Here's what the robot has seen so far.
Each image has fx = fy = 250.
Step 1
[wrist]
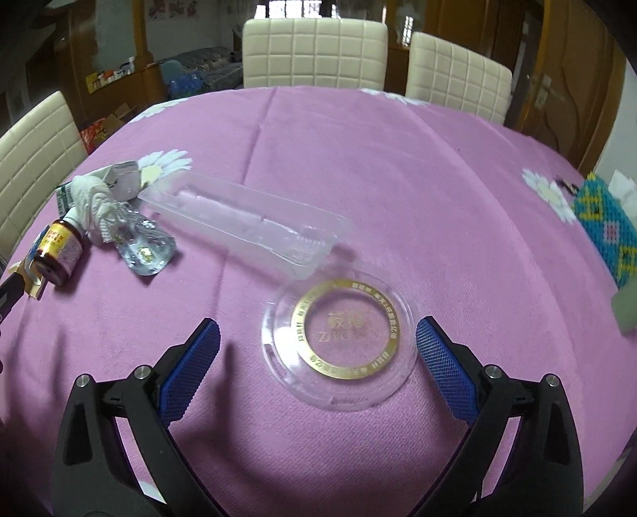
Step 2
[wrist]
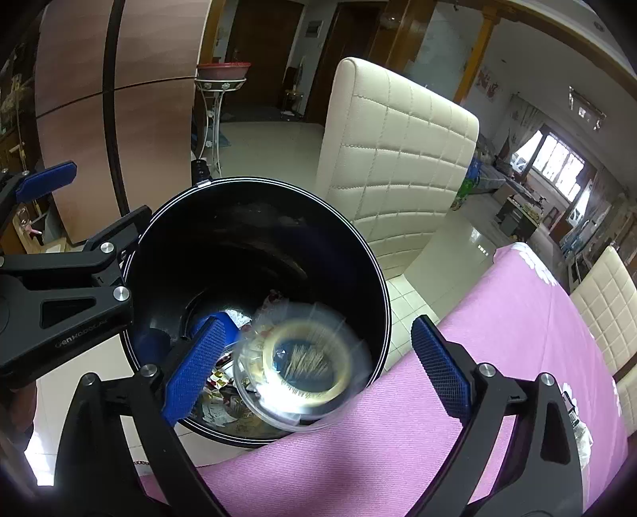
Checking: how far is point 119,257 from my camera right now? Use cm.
about 9.2 centimeters
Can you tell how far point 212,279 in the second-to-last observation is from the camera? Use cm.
about 14.2 centimeters
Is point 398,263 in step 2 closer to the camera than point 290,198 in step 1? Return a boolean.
false
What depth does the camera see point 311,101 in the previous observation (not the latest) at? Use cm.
about 36.7 centimeters
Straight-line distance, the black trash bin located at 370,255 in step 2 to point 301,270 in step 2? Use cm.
about 8.7 centimeters
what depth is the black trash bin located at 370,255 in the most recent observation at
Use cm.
about 21.7 centimeters
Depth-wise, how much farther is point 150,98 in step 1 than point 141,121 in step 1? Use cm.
about 105.9 centimeters
